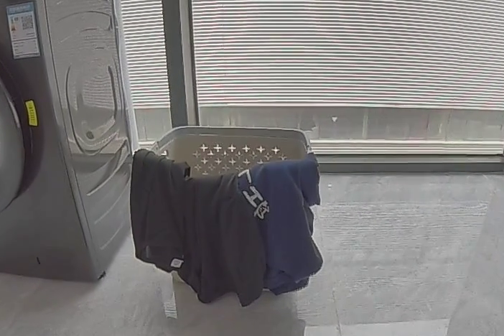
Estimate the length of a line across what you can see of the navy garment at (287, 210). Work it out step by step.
Actual size ≈ 27.5 cm
Opposite edges: (274, 161), (307, 284)
Apparent size = √((307 − 274)² + (284 − 161)²) = 127 px
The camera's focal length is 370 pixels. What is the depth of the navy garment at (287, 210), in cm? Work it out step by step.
Distance = focal length × actual size / apparent size = 370 × 27.5 / 127 = 80.1 cm
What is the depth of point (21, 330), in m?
0.770
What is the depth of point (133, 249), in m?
1.085
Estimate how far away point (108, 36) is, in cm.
95.8
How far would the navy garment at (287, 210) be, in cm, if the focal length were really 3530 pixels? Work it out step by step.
Distance = focal length × actual size / apparent size = 3530 × 27.5 / 127 = 764.4 cm
